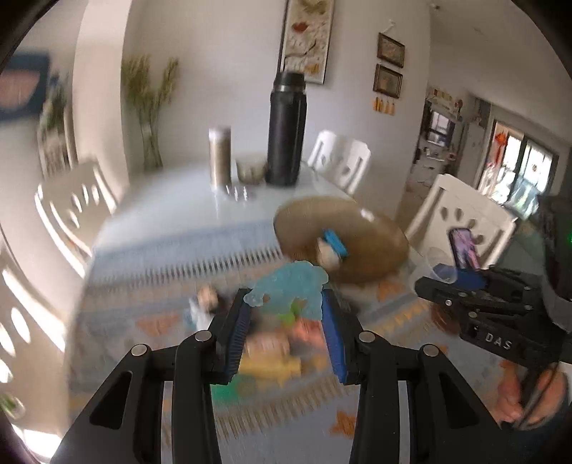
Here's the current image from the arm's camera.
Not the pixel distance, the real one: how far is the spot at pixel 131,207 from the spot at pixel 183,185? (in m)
0.205 metres.
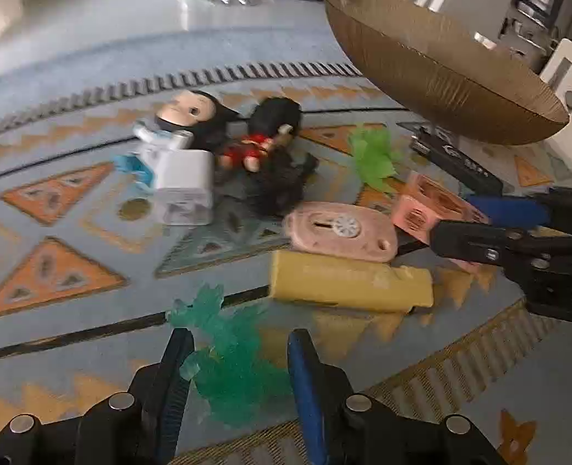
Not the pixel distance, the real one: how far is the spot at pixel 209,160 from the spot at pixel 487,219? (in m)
0.158 metres.
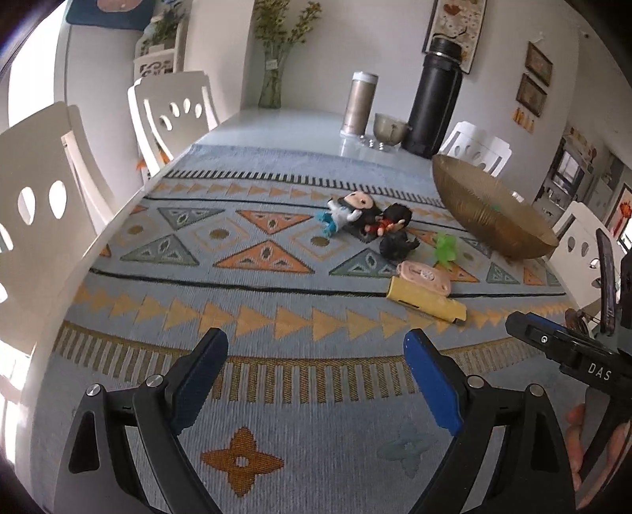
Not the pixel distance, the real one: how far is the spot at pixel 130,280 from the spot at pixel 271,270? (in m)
0.125 metres.
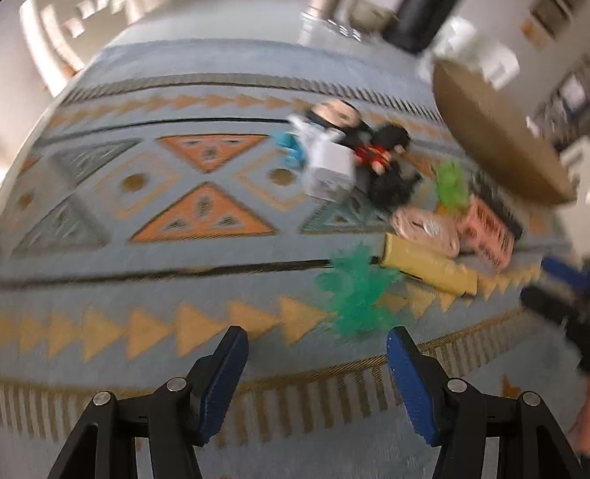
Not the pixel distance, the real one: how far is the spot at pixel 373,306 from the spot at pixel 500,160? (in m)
0.206 metres.
